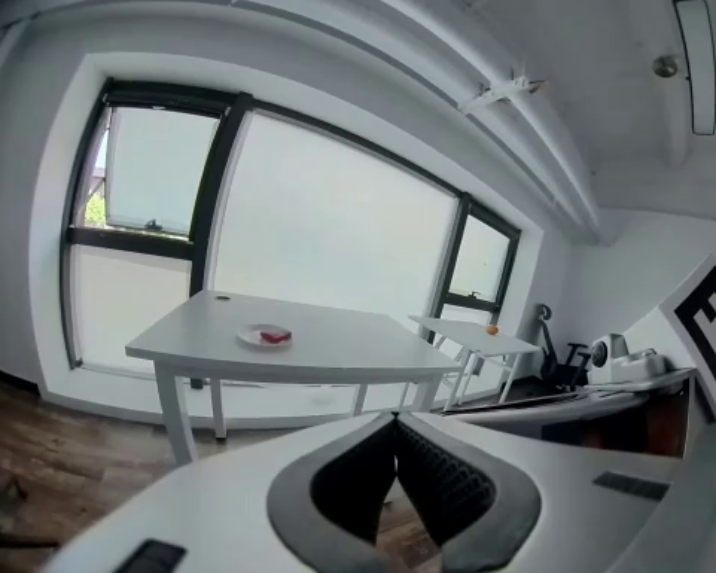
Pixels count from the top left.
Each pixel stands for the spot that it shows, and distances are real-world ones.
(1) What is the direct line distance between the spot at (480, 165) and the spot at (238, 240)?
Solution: Roughly 1.57 m
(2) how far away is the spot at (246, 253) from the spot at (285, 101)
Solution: Roughly 0.85 m
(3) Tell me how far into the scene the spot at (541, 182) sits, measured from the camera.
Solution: Roughly 1.38 m
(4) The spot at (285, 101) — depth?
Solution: Roughly 1.02 m
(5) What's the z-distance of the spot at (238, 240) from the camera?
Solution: Roughly 1.22 m
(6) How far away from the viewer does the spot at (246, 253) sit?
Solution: Roughly 1.25 m
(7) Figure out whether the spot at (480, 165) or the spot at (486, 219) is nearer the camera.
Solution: The spot at (480, 165)
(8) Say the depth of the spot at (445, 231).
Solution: Roughly 1.68 m
